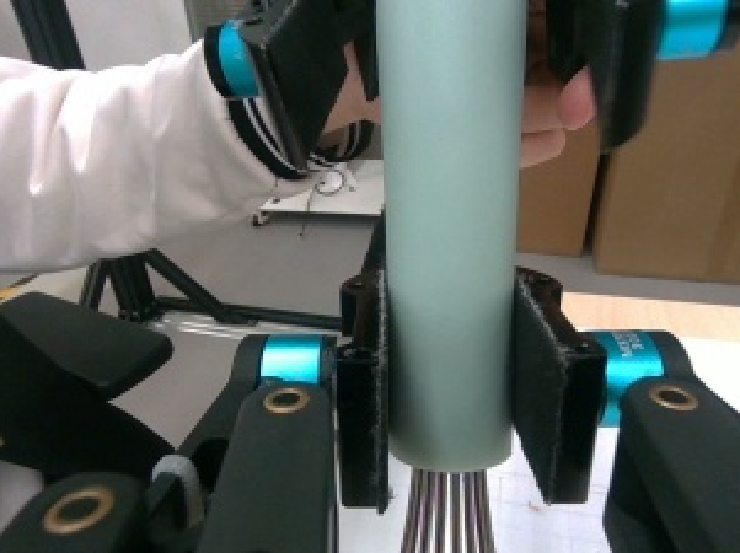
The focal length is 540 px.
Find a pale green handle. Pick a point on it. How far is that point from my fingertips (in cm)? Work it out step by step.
Where the fingertips would meet: pixel (432, 335), depth ≈ 11.2 cm
Pale green handle: pixel (451, 50), depth ≈ 8.2 cm
Forward = object depth - fingertip depth = 8.2 - 11.2 = -3.0 cm
Right of the fingertips ≈ 0.1 cm
Down from the fingertips ≈ -4.6 cm
Straight-line distance = √(forward² + right² + down²) = √((-3.0)² + 0.1² + (-4.6)²) = 5.5 cm
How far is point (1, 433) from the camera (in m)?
0.404
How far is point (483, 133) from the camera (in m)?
0.087
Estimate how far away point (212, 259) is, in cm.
216.7
